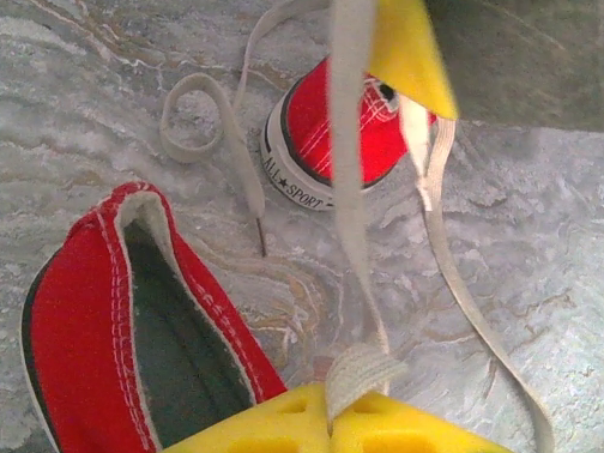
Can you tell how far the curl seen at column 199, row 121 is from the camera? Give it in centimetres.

About 23.4cm

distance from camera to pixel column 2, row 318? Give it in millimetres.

About 165mm

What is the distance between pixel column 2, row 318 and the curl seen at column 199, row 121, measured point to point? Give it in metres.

About 0.121m

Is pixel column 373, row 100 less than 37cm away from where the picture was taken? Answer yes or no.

Yes

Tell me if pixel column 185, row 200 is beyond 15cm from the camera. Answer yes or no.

Yes

